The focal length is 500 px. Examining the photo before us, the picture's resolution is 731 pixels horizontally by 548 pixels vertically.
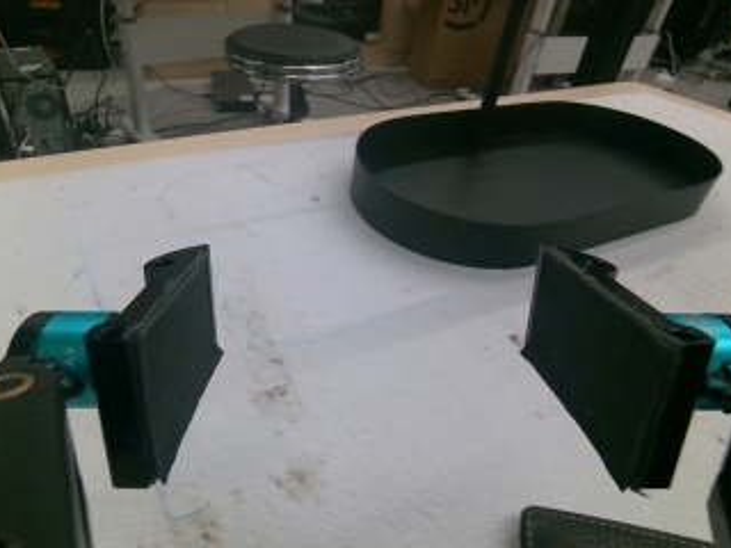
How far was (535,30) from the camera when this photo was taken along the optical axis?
2089mm

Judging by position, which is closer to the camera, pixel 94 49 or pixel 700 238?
pixel 700 238

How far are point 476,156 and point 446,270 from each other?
6.43 inches

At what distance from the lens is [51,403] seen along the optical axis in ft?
0.196

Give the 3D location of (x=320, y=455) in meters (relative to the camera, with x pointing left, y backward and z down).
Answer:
(0.017, -0.182, 0.067)

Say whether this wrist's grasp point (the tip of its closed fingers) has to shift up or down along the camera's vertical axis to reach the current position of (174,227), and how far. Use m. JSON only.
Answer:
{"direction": "up", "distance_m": 0.035}

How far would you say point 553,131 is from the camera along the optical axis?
18.15 inches

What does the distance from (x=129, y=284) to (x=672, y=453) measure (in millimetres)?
232

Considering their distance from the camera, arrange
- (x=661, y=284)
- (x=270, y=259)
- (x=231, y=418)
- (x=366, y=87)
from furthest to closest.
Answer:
1. (x=366, y=87)
2. (x=661, y=284)
3. (x=270, y=259)
4. (x=231, y=418)

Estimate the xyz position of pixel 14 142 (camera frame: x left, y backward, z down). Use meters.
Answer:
(0.944, -1.258, -0.354)

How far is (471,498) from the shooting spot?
17.7 cm

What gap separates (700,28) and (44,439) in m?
4.218

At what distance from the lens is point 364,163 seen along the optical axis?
1.147 ft

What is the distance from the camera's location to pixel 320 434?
0.189 metres

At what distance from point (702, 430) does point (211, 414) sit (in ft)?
0.666

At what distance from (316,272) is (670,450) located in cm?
20.4

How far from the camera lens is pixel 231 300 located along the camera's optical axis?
24.1 centimetres

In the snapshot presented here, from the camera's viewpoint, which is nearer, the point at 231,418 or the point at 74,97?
the point at 231,418

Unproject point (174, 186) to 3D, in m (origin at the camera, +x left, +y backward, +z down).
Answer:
(0.127, -0.319, -0.058)

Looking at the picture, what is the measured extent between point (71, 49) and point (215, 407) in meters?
2.460

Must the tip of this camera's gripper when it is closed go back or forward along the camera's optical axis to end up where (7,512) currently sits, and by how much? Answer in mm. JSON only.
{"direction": "back", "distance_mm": 69}

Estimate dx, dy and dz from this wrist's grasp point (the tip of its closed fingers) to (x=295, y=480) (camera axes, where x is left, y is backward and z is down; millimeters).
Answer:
(26, -59, 65)

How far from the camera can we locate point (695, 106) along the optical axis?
60.6cm

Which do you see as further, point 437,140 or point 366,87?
point 366,87

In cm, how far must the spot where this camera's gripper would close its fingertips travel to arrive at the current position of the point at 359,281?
15.1

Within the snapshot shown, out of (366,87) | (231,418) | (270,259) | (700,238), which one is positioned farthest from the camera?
(366,87)

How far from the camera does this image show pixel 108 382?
0.071 meters
